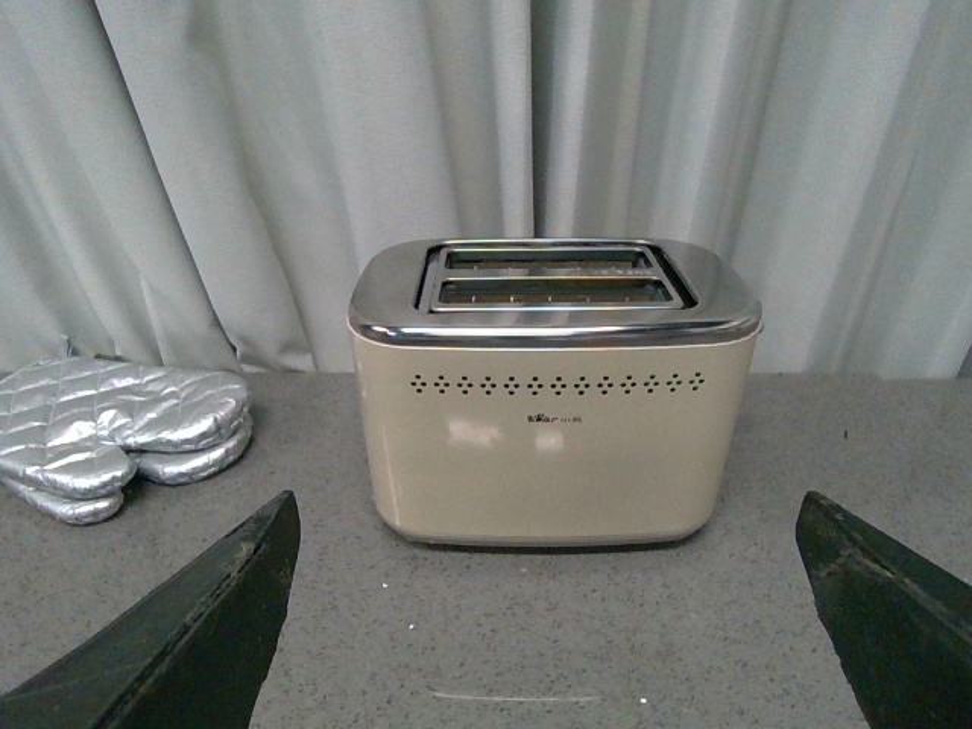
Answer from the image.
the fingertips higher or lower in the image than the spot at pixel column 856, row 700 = Higher.
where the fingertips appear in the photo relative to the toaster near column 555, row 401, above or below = Below.
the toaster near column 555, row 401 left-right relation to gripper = Right.
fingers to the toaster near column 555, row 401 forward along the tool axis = 22 cm.
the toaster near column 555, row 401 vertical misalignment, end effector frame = Down 12 cm.
